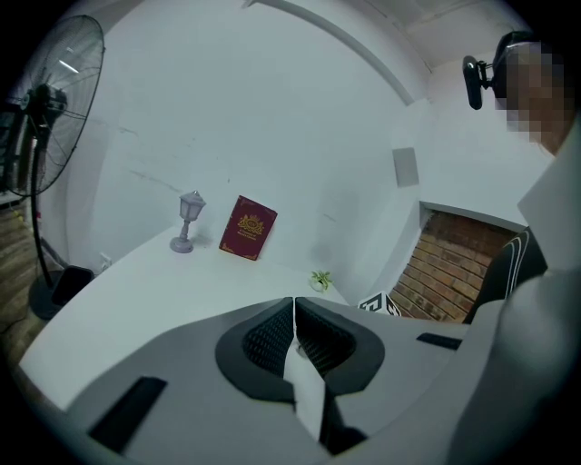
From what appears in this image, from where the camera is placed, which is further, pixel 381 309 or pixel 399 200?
pixel 399 200

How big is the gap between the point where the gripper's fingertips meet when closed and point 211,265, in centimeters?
38.0

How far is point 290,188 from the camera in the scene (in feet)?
1.822

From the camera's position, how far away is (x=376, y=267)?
27.33 inches

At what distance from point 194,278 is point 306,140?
63.2cm

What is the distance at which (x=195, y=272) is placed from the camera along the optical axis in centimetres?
31.9

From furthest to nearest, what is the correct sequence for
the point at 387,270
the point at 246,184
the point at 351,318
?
the point at 387,270, the point at 246,184, the point at 351,318

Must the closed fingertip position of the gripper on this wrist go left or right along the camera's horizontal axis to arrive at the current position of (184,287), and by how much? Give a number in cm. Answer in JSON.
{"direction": "left", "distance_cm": 25.4}

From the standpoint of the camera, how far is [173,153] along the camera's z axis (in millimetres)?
385

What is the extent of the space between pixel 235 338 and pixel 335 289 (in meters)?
0.699

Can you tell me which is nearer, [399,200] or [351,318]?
[351,318]

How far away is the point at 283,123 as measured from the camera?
0.469 m

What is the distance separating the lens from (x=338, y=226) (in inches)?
26.42

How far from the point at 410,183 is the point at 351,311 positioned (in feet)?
3.086

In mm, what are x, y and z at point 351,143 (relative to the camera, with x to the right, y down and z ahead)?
(295, -435, 571)

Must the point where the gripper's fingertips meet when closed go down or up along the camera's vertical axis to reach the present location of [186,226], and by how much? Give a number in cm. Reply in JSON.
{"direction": "up", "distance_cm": 6.9}

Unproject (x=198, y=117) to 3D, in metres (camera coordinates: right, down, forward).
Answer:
(-0.355, -0.436, 0.371)

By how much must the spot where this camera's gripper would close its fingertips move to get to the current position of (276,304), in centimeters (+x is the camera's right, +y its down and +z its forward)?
(-1.9, -0.1, -1.9)

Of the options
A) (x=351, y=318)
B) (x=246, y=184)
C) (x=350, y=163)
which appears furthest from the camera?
(x=350, y=163)

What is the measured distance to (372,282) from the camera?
681 mm

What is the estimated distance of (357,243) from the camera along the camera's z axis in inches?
29.17

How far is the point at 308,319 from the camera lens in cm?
8.4

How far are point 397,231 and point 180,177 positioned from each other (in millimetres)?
1062

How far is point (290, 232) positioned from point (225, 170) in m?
0.370

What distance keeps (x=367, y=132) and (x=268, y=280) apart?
0.858 meters

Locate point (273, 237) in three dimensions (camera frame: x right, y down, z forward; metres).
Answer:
(-0.077, 0.025, 0.593)

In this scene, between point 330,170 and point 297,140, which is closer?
point 297,140
